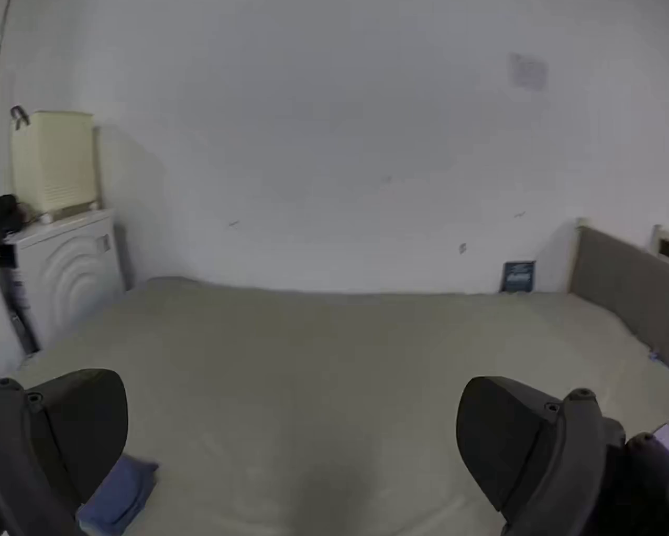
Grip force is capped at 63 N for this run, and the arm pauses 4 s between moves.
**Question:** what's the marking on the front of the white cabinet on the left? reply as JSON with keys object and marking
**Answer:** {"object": "white cabinet", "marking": "curved, nested arch-like ridges"}

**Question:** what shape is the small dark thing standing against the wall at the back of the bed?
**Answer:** It looks like a small upright rectangle.

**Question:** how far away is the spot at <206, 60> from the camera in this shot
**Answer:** 972 mm

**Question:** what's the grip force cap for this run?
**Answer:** The grip force is capped at 63 N.

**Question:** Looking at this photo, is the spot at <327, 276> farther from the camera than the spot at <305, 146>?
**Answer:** Yep

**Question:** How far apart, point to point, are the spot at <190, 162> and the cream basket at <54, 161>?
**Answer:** 641 mm

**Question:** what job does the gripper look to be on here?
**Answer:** It's hard to say for sure, but it looks like some bed tidying or cloth handling, with nothing clearly gripped yet.

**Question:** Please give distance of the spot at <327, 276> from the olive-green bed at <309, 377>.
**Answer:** 603 mm

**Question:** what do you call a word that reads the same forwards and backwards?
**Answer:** It's called a palindrome.

